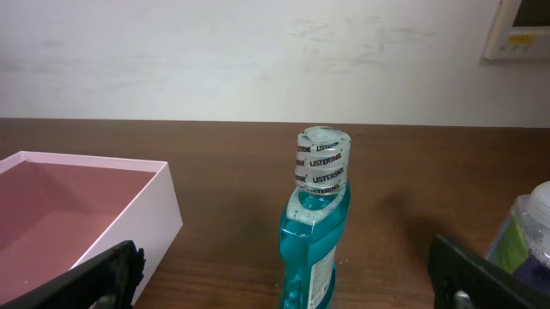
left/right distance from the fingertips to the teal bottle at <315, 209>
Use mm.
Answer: Should be 26 millimeters to the right.
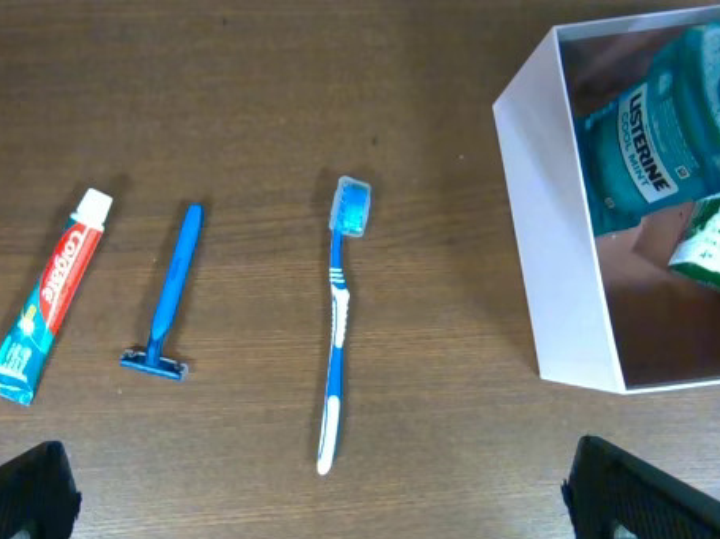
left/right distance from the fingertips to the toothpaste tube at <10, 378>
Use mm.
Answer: Should be 198 millimeters to the left.
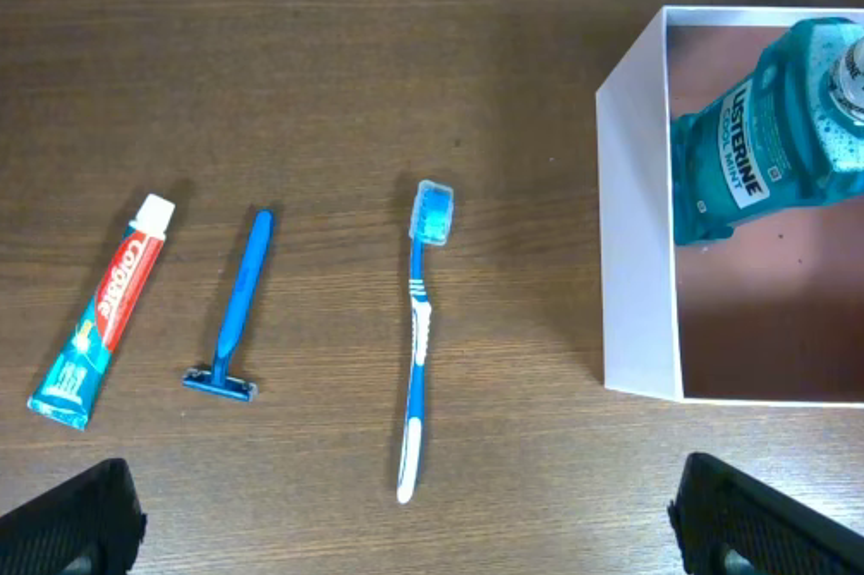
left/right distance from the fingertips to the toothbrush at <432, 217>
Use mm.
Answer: Should be 12 millimeters to the right.
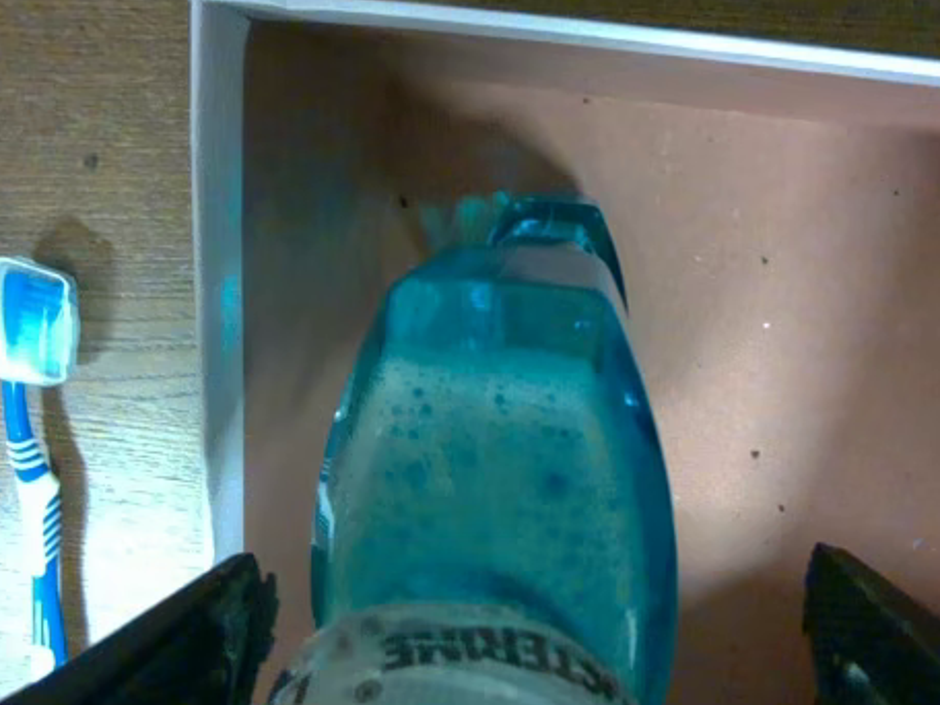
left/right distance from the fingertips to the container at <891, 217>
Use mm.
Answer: Should be 99 millimeters to the right.
